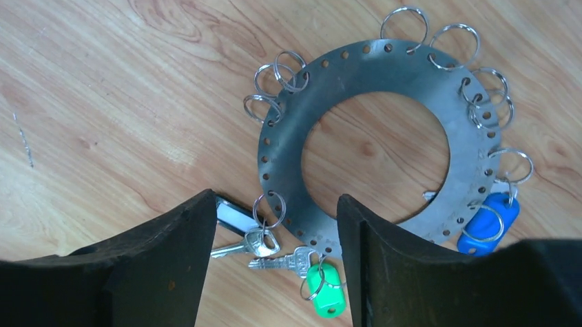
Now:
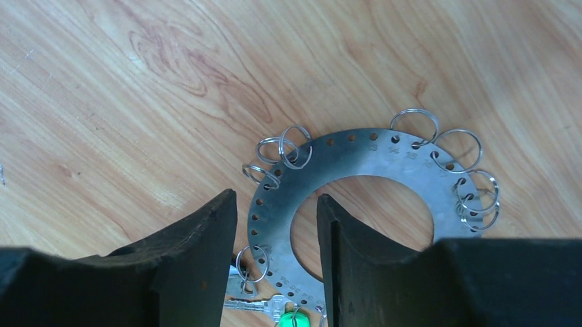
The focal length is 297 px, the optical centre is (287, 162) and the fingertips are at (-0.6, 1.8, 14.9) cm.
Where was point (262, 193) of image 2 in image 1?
[268, 130]
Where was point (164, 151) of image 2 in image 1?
[171, 105]
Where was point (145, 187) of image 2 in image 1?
[157, 147]
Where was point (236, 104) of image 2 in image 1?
[230, 44]
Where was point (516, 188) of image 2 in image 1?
[528, 81]
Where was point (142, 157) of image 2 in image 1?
[151, 116]
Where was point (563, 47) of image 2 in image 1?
out of view
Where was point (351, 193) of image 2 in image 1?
[355, 117]
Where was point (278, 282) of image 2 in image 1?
[299, 231]
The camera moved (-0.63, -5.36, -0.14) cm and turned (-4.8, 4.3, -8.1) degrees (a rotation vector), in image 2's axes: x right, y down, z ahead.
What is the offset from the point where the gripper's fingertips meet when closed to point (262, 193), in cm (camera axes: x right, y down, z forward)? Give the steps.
In image 1: (268, 130)
Lens distortion: small
Corrected for the turn = (268, 130) rotated by (4.8, -4.3, 8.1) degrees = (252, 100)
Shift in y = 100 - 193 = -93 px
Pixels from centre = 100 - 162 = -62 px
Depth = (focal length * move down - pixels from centre * move ahead) / shift = (297 * (-5.36) - (-62) * (-0.14)) / (-93) = (-1591.92 - 8.68) / (-93) = -1600.6 / (-93) = 17.2 cm
Right of the camera = (x - centre x) * depth / focal length = (262 - 287) * 17.2 / 297 = -1.4 cm
Down from the camera = (y - centre y) * depth / focal length = (193 - 162) * 17.2 / 297 = 1.8 cm
From the fingertips = (right, down, depth) - fingertips = (-1.4, 1.8, 17.2) - (-0.6, 1.8, 14.9) = (-0.8, 0.0, 2.3) cm
Between the fingers? maybe
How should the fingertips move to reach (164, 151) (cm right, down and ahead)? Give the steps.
In image 1: (171, 105)
Lens distortion: small
Corrected for the turn = (171, 105) rotated by (4.8, -4.3, 8.1) degrees = (153, 58)
Shift in y = 58 - 151 = -93 px
Pixels from centre = 58 - 162 = -104 px
Depth = (focal length * move down - pixels from centre * move ahead) / shift = (297 * (-5.36) - (-104) * (-0.14)) / (-93) = (-1591.92 - 14.56) / (-93) = -1606.48 / (-93) = 17.3 cm
Right of the camera = (x - centre x) * depth / focal length = (164 - 287) * 17.3 / 297 = -7.2 cm
Down from the camera = (y - centre y) * depth / focal length = (151 - 162) * 17.3 / 297 = -0.6 cm
From the fingertips = (right, down, depth) - fingertips = (-7.2, -0.6, 17.3) - (-0.6, 1.8, 14.9) = (-6.6, -2.4, 2.4) cm
Between the fingers? no
